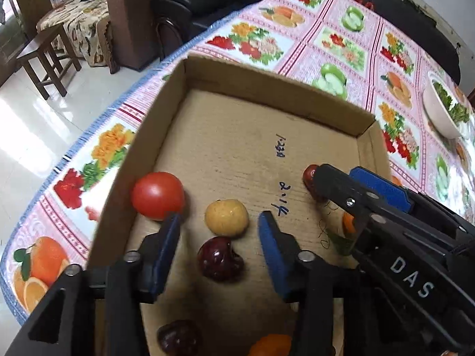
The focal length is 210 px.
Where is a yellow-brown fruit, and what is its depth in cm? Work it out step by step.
Position in the image: (226, 217)
Edges: (204, 218), (249, 218)
Size in pixels = 249 - 204 = 45 px
Actual size ~ 2.9 cm
Distance = focal length * actual size / size in pixels = 210 * 2.9 / 45 = 13.5 cm
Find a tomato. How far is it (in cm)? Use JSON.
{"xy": [157, 195], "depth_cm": 12.2}
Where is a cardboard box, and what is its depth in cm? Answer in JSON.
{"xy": [256, 92], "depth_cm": 18.9}
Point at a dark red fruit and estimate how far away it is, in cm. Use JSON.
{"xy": [219, 258], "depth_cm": 11.4}
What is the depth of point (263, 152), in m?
0.176
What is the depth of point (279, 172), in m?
0.168
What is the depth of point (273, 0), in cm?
31.7
